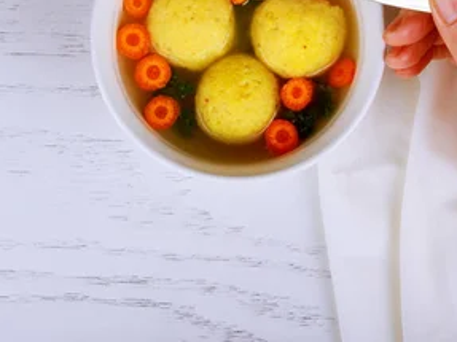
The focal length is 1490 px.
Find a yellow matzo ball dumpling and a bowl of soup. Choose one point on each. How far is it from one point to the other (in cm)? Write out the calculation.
Yellow matzo ball dumpling: pixel (298, 34), depth ≈ 83.9 cm
Bowl of soup: pixel (234, 40), depth ≈ 86.9 cm
Gap across the image ≈ 3.5 cm
Depth gap = 86.9 - 83.9 = 3.0 cm
Distance = √(gap across the image² + depth gap²) = √(3.5² + 3.0²) = 4.6 cm
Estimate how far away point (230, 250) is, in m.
0.90
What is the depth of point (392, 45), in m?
0.83
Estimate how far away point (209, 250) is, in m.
0.90
